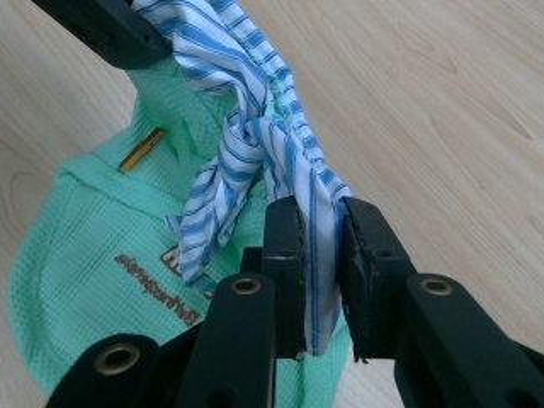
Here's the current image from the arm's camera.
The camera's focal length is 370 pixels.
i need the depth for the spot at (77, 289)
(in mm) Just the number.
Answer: 187
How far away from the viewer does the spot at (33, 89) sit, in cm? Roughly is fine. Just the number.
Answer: 24
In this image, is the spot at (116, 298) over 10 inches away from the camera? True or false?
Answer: false
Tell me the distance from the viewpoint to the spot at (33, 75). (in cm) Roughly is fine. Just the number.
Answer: 24
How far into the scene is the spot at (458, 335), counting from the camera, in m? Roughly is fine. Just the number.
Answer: 0.06
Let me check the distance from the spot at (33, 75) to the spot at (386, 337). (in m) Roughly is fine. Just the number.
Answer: 0.26
